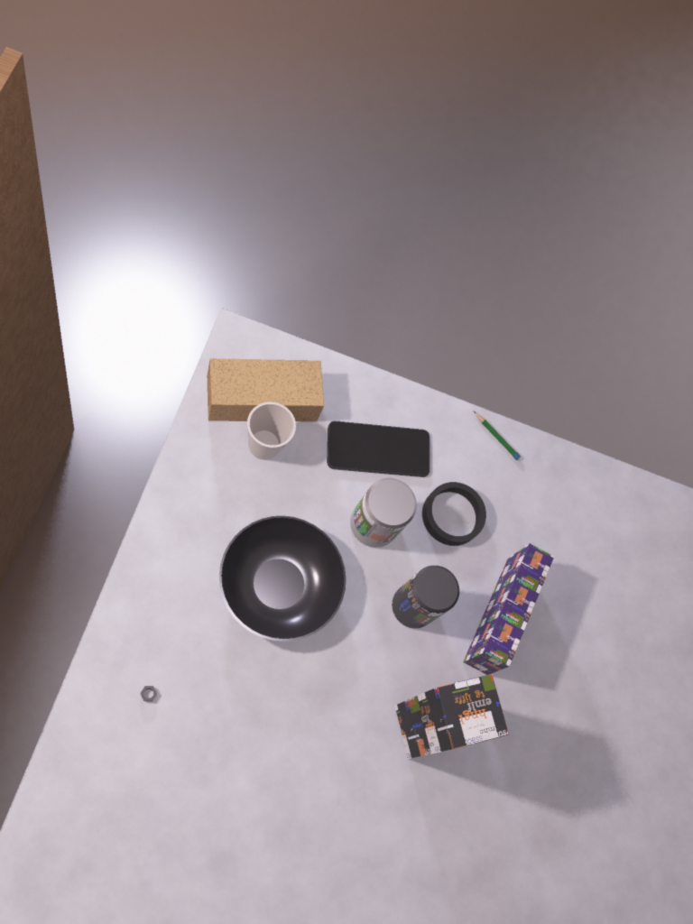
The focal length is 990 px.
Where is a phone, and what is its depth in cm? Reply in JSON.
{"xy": [378, 448], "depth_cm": 150.3}
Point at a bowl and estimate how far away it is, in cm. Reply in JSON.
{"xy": [282, 578], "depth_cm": 140.9}
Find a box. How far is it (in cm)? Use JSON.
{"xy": [263, 385], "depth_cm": 143.8}
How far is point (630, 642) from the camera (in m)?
1.490
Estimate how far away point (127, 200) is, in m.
2.509
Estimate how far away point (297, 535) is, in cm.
141.7
